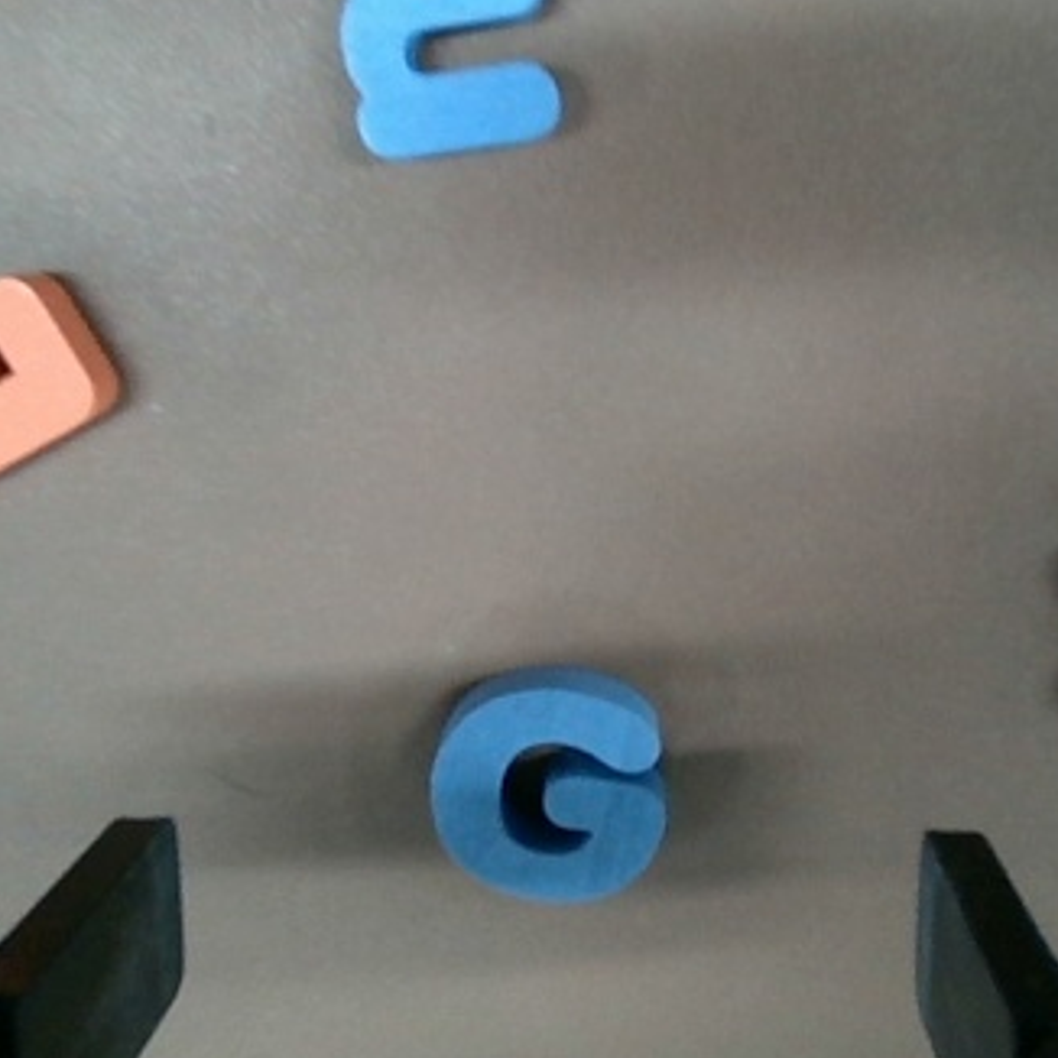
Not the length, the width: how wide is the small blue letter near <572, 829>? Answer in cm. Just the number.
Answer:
3.0
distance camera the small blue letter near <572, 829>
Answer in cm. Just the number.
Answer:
17.6
